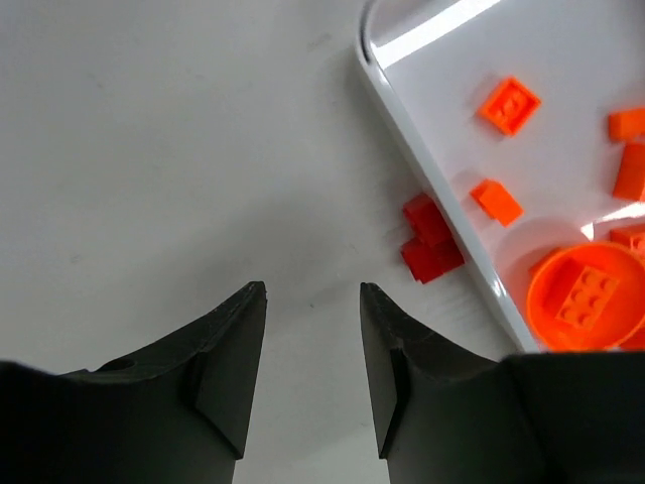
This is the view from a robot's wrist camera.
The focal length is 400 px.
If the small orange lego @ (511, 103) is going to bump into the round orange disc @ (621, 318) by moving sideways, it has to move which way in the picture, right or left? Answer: right
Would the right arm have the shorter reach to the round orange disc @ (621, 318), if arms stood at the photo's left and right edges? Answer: yes
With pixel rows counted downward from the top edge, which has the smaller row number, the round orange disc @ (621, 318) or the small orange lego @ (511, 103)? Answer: the small orange lego
